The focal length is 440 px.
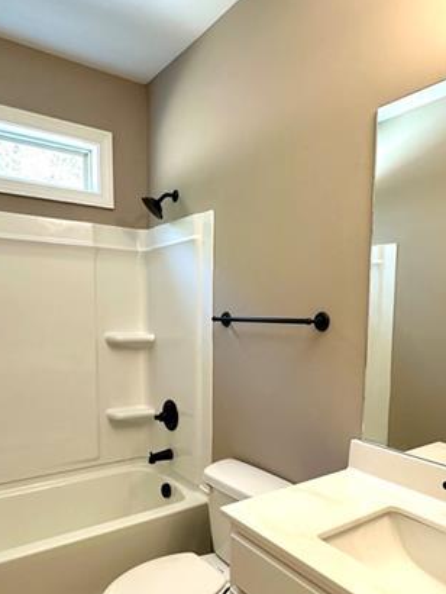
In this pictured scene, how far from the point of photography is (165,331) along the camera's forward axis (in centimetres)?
245

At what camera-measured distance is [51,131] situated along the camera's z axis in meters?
2.44

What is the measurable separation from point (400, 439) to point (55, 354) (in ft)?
5.99

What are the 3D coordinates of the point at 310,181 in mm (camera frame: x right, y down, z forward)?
(312, -380, 1612)

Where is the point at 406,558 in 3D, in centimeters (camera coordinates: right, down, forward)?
(46, 65, 99)

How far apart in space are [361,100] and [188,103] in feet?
3.58

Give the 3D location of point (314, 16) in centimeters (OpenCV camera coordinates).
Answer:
(32, -91, 164)

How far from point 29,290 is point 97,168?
0.77 meters

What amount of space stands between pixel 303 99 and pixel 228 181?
18.6 inches

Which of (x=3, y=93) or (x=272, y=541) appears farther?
(x=3, y=93)

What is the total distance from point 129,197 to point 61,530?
74.2 inches

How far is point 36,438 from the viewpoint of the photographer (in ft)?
7.50

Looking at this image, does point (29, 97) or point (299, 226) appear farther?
point (29, 97)

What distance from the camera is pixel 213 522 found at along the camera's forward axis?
174 centimetres

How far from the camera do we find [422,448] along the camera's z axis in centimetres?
117

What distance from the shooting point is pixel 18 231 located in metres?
2.31

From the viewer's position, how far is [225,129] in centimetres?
205

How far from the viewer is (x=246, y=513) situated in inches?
39.1

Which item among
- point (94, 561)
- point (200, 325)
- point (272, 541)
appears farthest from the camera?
point (200, 325)

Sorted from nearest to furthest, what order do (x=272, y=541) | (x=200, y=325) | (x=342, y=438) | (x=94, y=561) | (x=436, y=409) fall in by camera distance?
1. (x=272, y=541)
2. (x=436, y=409)
3. (x=342, y=438)
4. (x=94, y=561)
5. (x=200, y=325)

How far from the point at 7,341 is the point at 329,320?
1634 mm

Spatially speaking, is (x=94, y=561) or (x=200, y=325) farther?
(x=200, y=325)

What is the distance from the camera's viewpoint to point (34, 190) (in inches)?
94.0
